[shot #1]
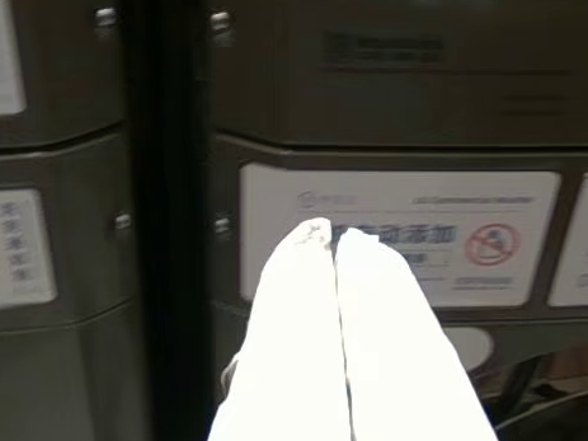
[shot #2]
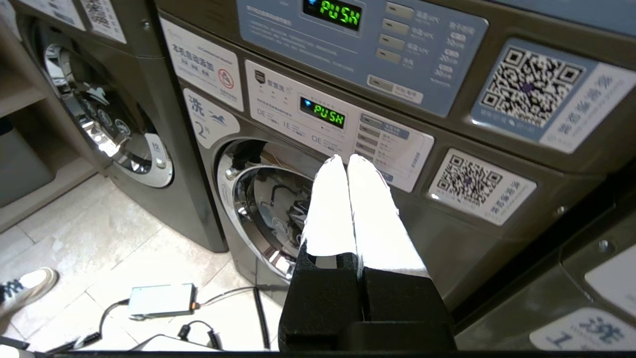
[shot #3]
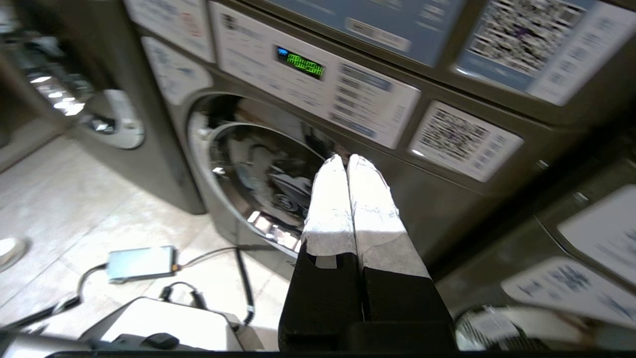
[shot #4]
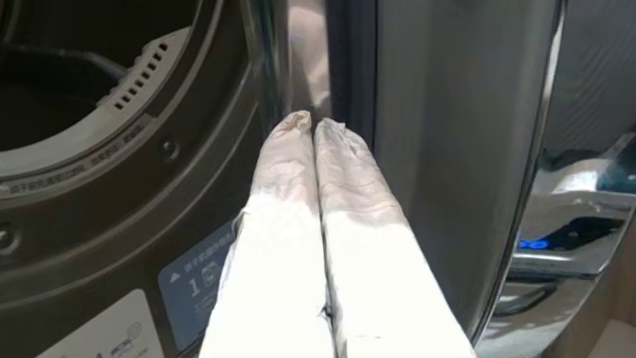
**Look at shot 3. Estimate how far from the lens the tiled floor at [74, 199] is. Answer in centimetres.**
126.5 centimetres.

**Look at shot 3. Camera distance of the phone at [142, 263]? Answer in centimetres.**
111.5 centimetres.

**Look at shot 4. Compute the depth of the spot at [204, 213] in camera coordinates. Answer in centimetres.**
57.0 centimetres.

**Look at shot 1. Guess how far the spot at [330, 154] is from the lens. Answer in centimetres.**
49.5 centimetres.

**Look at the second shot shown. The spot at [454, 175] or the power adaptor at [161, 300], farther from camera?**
The power adaptor at [161, 300].

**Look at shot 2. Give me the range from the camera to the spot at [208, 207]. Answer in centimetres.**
104.5 centimetres.

